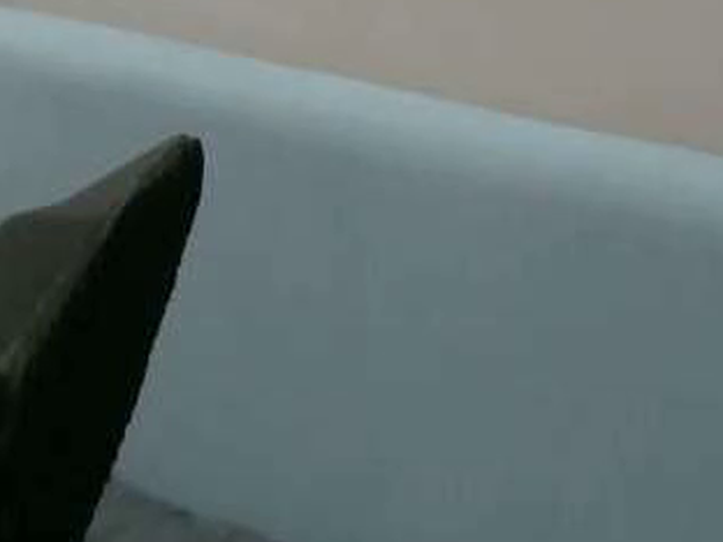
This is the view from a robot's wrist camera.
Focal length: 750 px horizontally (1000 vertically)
distance from the sofa at [464, 311] to the surface at [207, 466]? Roughly is fine. 34 cm
distance from the surface at [307, 411] to the surface at [200, 394]? Roughly is fine. 13 cm
distance from the surface at [376, 450] to the surface at [603, 448]? Roughly is fine. 22 cm
distance from the surface at [626, 323] to the surface at [710, 70]? Roughly is fine. 21 cm
How far away from the viewer does the sofa at [464, 311] sit? Roughly is fine. 69 cm
depth from camera for the surface at [710, 70]
Roughly is fine. 67 cm
